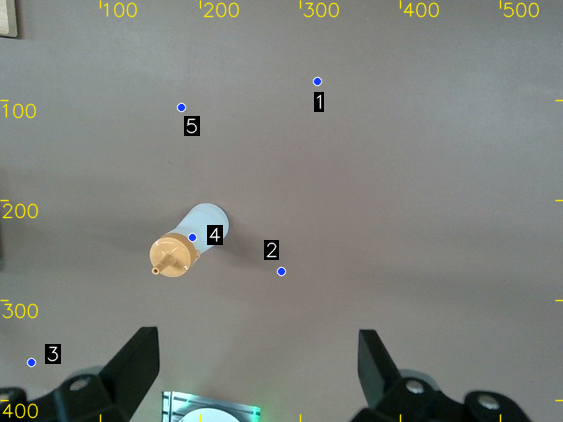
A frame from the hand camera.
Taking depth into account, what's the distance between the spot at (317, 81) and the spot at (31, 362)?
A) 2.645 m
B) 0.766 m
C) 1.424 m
B)
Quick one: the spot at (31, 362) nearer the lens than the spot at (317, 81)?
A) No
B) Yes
A)
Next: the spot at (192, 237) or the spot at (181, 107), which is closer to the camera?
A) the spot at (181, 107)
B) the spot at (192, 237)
B)
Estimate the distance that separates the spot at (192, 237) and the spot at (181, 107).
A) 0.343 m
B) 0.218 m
B)
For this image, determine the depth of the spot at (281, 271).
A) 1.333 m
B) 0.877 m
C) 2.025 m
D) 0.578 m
D)
